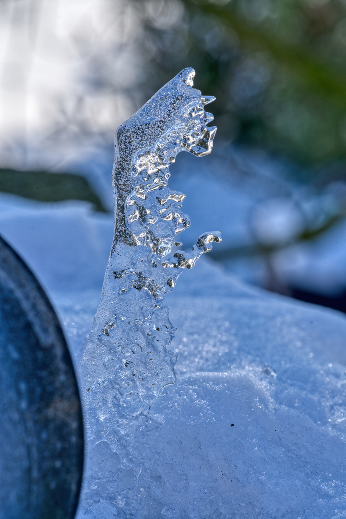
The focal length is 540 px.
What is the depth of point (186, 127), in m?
0.18
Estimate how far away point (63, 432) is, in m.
0.14
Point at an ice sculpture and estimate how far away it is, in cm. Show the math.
Location: (138, 292)
Edge pixels: (104, 513), (182, 71)
Size in pixels = sqrt((182 - 104)**2 + (513 - 71)**2) = 449 px
Real size ~ 15.0 cm
Depth = focal length * real size / size in pixels = 540 * 15.0 / 449 = 18.0 cm
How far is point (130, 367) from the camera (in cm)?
18.2
